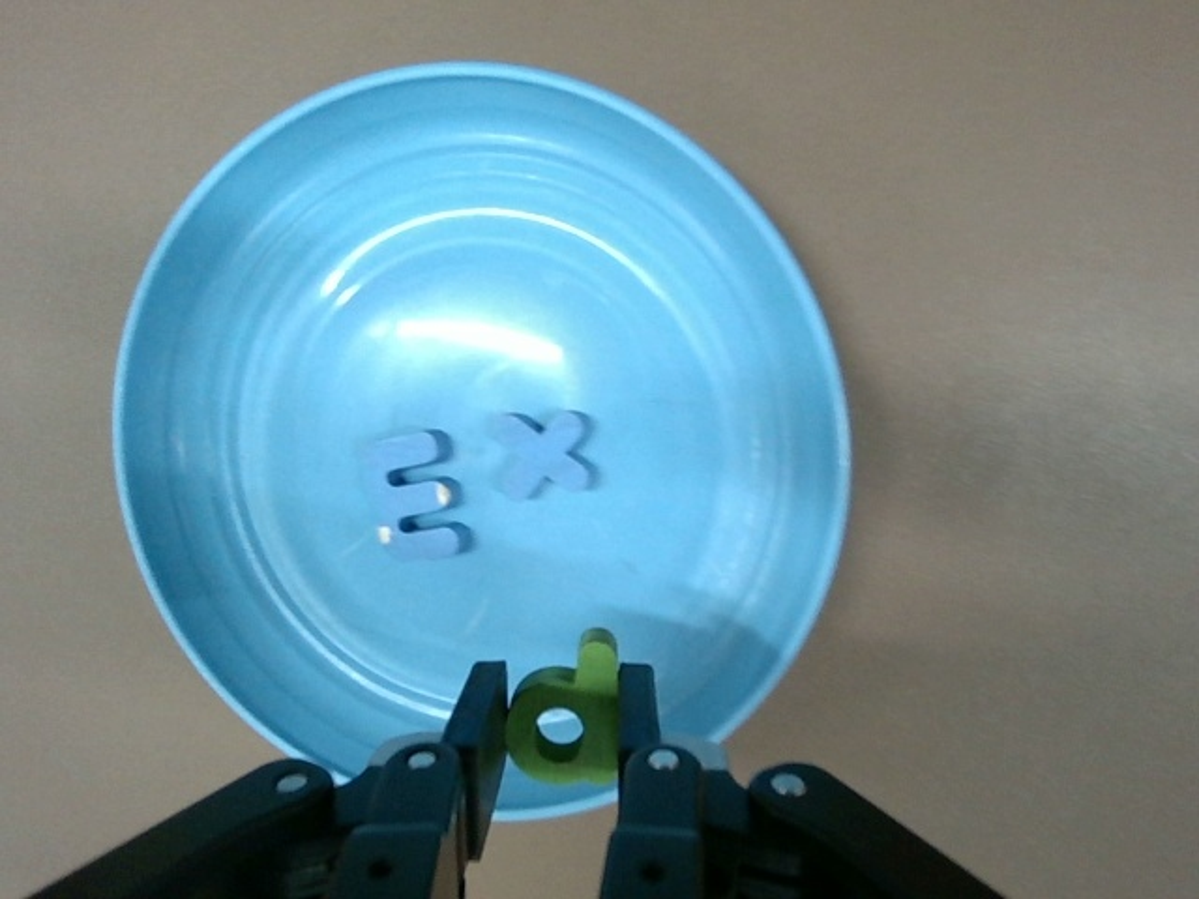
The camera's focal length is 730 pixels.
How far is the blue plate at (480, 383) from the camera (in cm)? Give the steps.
Real size ≈ 19.5 cm
Opposite edges: (116, 446), (838, 376)
Size in pixels = √((838 - 116)² + (446 - 376)²) = 725 px
Distance = focal length × real size / size in pixels = 730 × 19.5 / 725 = 19.6 cm
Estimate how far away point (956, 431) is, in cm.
19.4
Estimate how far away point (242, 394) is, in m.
0.211
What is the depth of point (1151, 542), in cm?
19.1
